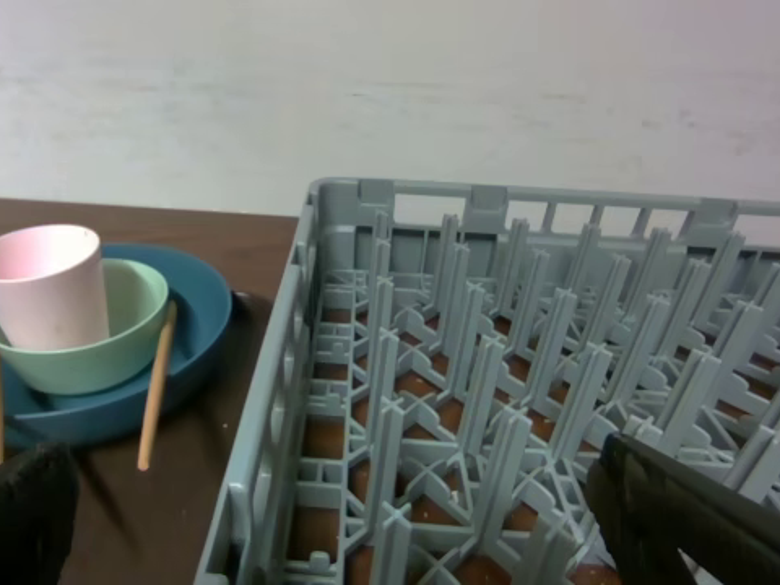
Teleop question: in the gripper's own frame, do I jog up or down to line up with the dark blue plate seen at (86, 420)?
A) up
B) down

B

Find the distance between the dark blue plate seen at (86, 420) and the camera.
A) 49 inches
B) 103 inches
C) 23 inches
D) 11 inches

D

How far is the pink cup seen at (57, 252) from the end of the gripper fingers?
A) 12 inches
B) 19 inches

A

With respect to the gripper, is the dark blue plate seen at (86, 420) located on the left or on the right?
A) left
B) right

A

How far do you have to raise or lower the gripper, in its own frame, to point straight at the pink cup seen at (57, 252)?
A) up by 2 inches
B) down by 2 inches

B

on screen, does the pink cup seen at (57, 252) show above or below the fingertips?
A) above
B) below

A

